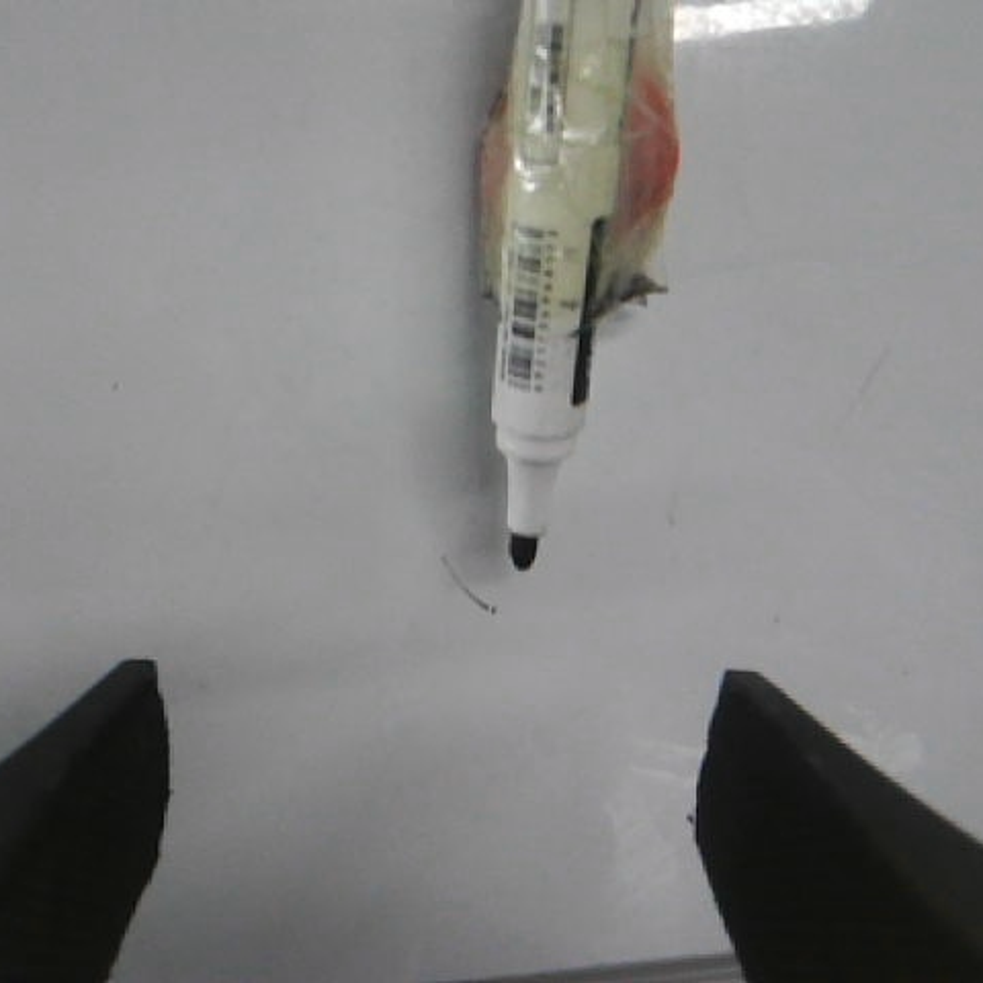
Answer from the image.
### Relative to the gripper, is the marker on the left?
Nope.

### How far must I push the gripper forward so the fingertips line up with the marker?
~4.2 centimeters.

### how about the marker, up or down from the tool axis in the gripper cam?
Up.

